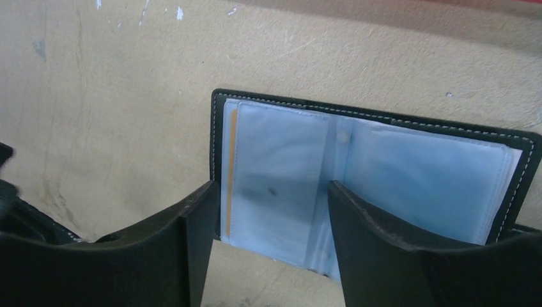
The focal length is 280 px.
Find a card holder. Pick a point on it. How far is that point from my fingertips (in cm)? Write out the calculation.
Where the fingertips would meet: pixel (273, 186), depth: about 15.0 cm
Card holder: pixel (447, 178), depth: about 12.2 cm
Ahead = object depth - fingertip depth = 12.2 - 15.0 = -2.8 cm
Right of the fingertips: about 7.7 cm
Down from the fingertips: about -0.6 cm
Straight-line distance = sqrt(ahead^2 + right^2 + down^2) = sqrt((-2.8)^2 + 7.7^2 + (-0.6)^2) = 8.2 cm
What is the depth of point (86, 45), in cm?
20.4
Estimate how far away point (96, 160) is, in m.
0.237
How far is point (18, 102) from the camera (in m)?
0.263
